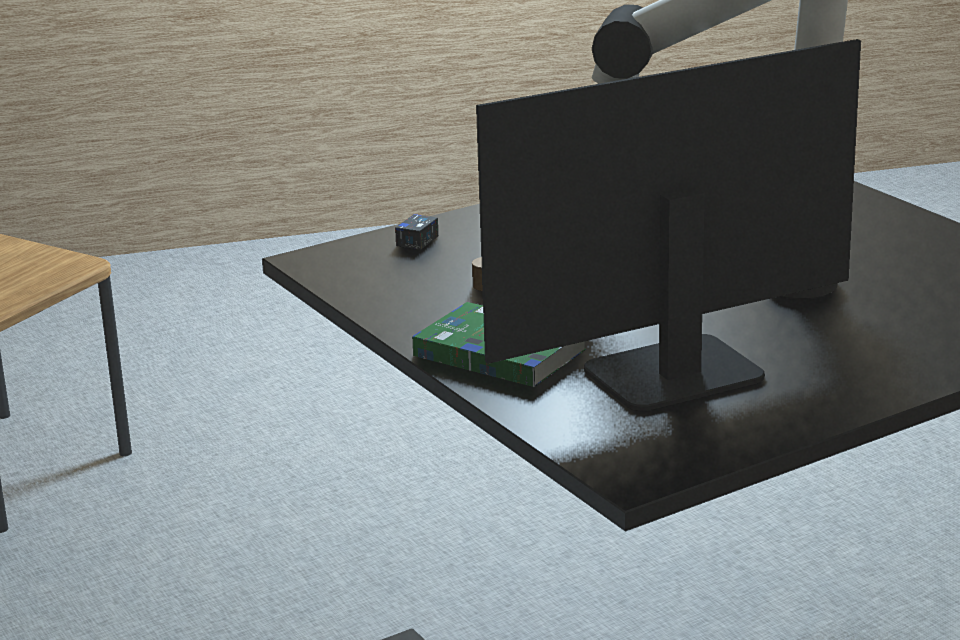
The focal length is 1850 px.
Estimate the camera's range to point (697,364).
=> approximately 2.62 m
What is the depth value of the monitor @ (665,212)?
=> approximately 2.51 m
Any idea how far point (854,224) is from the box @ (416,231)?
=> approximately 0.75 m
